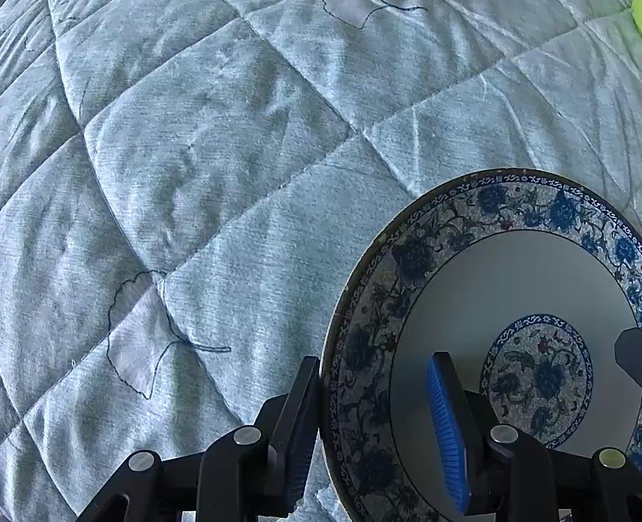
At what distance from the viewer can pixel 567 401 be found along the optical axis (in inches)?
4.80

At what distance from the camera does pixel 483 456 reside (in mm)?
67

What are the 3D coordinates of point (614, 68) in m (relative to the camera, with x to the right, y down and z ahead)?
(0.191, -0.135, 0.163)

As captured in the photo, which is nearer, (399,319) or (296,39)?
(399,319)

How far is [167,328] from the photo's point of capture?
0.442ft

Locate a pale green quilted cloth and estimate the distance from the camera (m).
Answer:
[200,154], 0.148 m

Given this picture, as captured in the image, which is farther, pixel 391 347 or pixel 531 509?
pixel 391 347

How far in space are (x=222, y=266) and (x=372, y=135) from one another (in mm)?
82

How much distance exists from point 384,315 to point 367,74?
0.111 meters

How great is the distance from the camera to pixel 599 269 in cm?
13.2

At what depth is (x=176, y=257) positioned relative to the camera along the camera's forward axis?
0.460 ft

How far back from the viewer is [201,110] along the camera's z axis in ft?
0.502

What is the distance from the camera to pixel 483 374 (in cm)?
12.6

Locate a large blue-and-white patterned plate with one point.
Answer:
[528, 285]

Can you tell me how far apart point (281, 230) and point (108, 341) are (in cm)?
8.8

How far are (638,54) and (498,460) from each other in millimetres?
305

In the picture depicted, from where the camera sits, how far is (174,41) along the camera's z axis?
163mm

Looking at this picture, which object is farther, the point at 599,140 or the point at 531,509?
the point at 599,140

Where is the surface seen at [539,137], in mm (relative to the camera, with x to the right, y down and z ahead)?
(105, -62, 150)
